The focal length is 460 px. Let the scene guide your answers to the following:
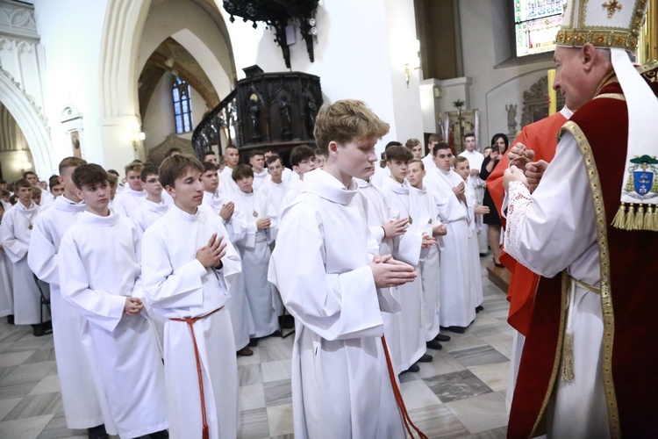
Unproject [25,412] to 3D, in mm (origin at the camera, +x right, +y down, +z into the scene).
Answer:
(-2586, 1643, 3945)

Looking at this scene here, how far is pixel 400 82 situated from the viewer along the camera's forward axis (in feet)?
28.0

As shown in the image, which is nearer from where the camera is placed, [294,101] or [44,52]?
[294,101]

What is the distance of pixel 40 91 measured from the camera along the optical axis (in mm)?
15227

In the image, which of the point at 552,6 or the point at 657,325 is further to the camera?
the point at 552,6

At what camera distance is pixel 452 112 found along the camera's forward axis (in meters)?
14.7

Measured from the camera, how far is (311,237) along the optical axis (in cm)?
173

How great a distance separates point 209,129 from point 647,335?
9.06 m

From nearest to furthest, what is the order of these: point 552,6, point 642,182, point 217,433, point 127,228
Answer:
point 642,182
point 217,433
point 127,228
point 552,6

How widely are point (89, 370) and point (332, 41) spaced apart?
22.9 feet

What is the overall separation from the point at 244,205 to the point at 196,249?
261 centimetres

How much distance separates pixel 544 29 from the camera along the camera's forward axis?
1459 cm

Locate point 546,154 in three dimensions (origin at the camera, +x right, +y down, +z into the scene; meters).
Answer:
(1.17, -0.35, 2.50)

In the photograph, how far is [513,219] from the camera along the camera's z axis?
5.27 feet

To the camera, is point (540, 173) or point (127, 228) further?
point (127, 228)

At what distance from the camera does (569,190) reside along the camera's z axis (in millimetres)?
1447

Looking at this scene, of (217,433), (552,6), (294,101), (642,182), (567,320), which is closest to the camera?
(642,182)

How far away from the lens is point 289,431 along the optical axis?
3.23 meters

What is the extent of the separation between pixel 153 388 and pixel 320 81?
6.82 meters

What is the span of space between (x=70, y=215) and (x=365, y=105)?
3.04 meters

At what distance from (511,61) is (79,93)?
13587 millimetres

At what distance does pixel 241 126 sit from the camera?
8.34m

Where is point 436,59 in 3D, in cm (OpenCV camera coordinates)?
(352, -525, 1516)
